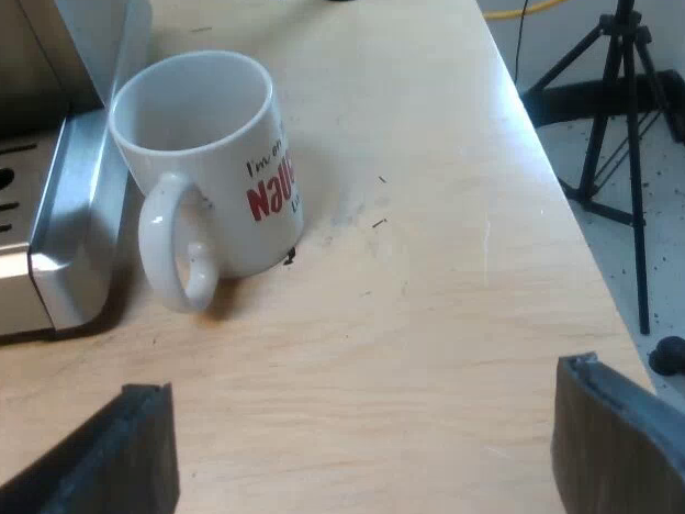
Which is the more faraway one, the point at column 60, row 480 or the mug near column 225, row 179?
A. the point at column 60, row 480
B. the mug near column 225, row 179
B
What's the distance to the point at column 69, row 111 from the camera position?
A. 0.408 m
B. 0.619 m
A
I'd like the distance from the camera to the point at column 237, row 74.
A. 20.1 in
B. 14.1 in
B
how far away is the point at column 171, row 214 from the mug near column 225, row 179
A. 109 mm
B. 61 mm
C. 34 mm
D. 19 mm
C
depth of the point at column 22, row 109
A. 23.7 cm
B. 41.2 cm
B
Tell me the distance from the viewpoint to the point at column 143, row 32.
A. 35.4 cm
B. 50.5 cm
B
